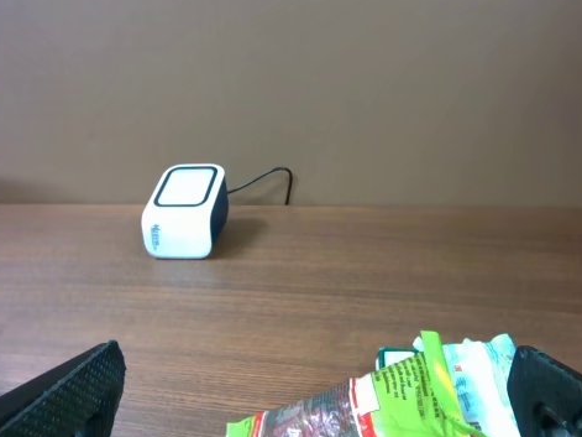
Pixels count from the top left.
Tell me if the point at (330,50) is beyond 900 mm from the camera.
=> no
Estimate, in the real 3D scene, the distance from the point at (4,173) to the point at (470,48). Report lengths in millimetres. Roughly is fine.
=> 784 mm
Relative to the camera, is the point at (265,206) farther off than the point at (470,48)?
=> yes
